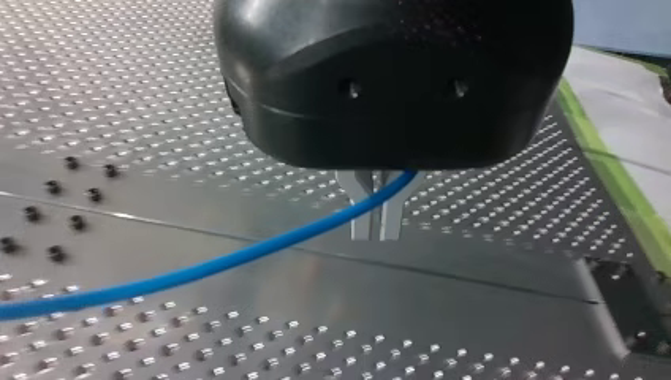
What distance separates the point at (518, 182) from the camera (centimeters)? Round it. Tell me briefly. About 52cm.
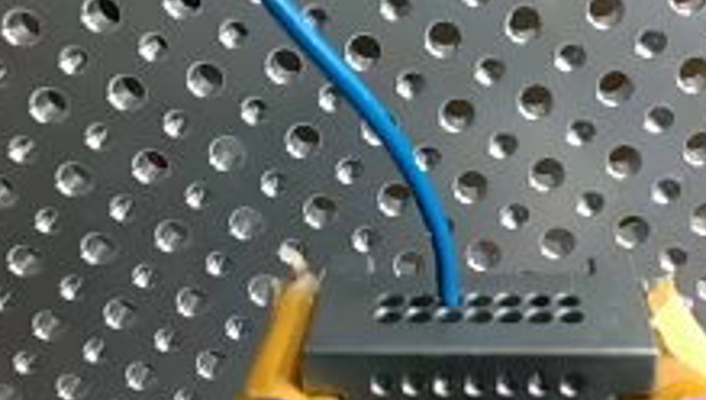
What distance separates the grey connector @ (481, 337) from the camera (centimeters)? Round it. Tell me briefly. About 11cm.
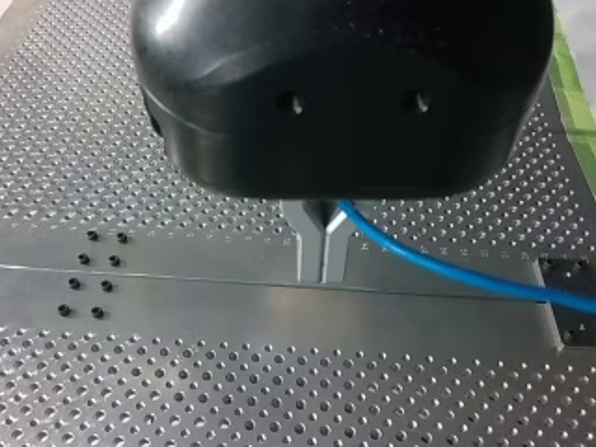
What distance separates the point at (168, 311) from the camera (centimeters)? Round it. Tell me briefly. About 51cm.
